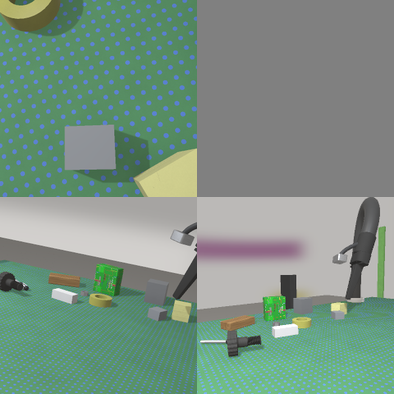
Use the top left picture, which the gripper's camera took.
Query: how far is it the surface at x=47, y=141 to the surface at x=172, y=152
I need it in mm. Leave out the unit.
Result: 100
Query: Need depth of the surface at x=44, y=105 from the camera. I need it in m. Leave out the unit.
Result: 0.193
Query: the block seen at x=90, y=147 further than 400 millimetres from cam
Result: No.
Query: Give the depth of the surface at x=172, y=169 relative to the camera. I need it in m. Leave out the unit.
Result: 0.136
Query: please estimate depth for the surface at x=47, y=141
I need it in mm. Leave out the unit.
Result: 184
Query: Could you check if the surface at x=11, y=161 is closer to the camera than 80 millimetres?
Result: No.
